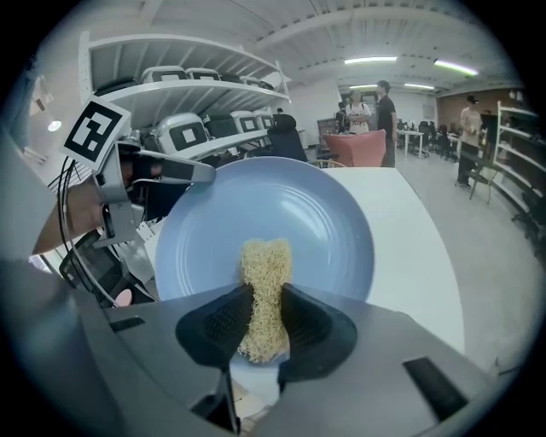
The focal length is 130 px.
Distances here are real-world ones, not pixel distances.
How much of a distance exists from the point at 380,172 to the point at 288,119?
112.3 cm

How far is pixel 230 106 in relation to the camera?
1101 mm

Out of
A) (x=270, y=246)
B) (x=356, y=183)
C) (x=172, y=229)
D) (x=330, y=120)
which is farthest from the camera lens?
(x=330, y=120)

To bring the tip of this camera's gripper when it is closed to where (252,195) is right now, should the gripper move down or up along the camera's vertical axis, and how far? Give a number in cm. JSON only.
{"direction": "up", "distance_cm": 8.9}

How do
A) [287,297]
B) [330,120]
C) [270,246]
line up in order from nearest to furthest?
[287,297], [270,246], [330,120]

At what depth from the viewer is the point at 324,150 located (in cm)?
452.7

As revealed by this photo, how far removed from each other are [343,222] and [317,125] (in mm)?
5493

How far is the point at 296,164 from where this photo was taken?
16.5 centimetres

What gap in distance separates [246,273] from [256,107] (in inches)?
81.94

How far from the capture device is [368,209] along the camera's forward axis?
230 millimetres

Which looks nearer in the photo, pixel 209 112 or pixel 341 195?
pixel 341 195

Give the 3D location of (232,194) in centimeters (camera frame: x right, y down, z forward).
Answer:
(-5.4, -3.7, 17.4)

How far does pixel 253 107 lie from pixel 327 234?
1946 millimetres

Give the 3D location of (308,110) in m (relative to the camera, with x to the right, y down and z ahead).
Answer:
(1.362, -4.016, 3.746)

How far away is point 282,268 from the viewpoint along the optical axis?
10.9 centimetres

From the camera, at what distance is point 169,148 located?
1.846 ft

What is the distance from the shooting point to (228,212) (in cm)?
16.8

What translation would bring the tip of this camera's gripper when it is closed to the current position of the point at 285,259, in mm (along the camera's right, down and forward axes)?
(20, -18, 6)

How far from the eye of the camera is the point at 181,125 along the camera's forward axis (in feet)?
1.852

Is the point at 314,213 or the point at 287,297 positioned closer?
the point at 287,297

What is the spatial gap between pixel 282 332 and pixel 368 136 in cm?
147.3

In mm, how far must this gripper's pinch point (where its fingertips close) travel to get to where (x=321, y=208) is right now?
119

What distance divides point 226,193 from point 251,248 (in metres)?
0.096

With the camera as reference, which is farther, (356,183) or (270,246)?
(356,183)

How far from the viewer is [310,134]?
4.326 meters

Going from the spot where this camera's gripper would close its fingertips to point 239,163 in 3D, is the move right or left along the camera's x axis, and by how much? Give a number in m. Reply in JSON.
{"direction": "left", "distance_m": 0.038}

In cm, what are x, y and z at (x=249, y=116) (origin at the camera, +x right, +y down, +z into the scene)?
(-19.9, -97.0, 99.7)
